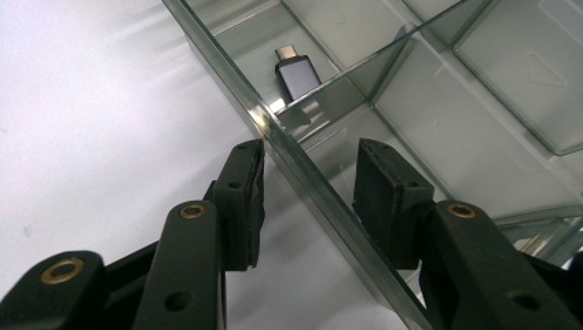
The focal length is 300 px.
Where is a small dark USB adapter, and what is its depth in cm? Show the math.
Position in the image: (299, 79)
Edge pixels: (278, 78), (309, 62)
Size in the image = sqrt((309 - 278)^2 + (78 - 62)^2) = 35 px
Physical size: about 1.4 cm
Distance = focal length * physical size / size in the image = 300 * 1.4 / 35 = 12.0 cm
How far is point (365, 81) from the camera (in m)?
0.095
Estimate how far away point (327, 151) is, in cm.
11.4
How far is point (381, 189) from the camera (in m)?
0.074
